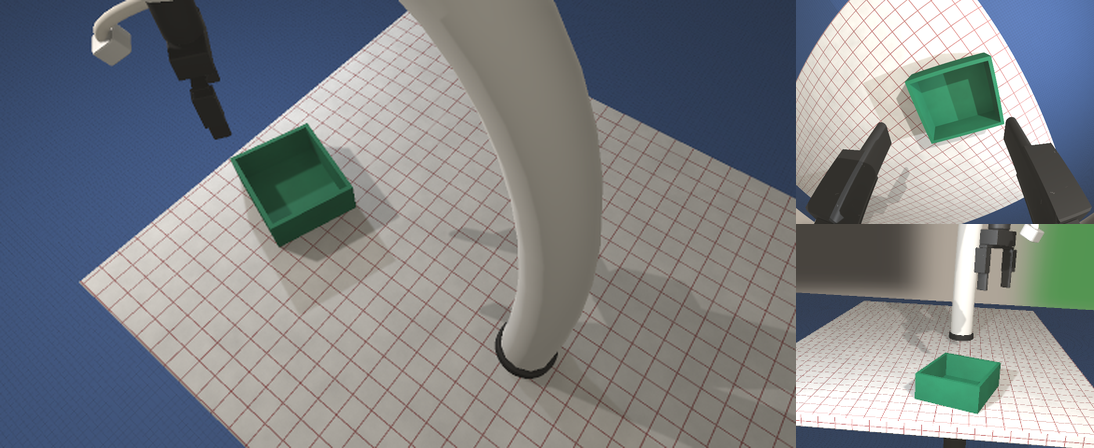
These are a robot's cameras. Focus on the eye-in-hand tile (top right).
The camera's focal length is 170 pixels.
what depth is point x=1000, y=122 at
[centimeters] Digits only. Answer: 34
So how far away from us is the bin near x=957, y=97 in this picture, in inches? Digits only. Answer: 15
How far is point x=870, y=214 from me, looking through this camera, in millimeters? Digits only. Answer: 661
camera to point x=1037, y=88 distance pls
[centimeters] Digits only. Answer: 100
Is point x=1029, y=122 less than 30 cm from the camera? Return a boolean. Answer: false
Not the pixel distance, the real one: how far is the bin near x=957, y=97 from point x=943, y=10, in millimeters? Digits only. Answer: 200
